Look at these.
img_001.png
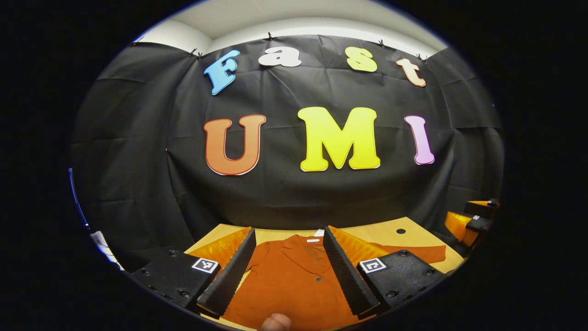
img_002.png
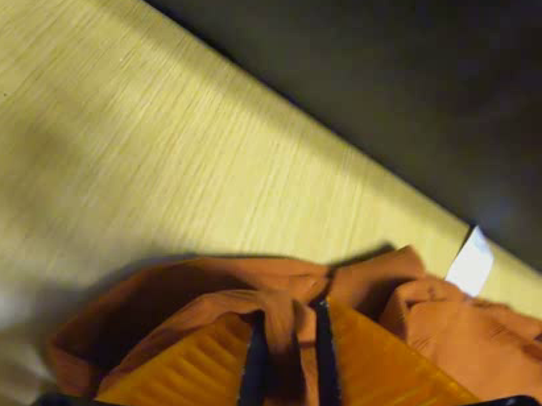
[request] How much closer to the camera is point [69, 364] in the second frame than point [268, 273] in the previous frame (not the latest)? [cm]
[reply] 21.8cm.
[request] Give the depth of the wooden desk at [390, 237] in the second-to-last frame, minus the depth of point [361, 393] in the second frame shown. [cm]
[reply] 37.3cm.
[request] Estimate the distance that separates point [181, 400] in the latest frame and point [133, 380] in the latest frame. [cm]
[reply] 1.4cm.
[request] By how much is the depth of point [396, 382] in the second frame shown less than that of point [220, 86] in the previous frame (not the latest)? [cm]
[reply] 47.9cm.
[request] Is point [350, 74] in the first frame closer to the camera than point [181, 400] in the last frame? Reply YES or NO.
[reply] NO.
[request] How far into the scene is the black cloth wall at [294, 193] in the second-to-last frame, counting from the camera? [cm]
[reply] 58.3cm.
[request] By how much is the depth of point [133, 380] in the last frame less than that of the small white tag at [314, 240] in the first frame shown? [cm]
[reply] 44.5cm.
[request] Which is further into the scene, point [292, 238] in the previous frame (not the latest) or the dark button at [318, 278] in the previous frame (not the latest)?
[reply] Point [292, 238] in the previous frame (not the latest).
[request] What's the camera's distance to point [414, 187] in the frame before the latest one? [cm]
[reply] 53.7cm.
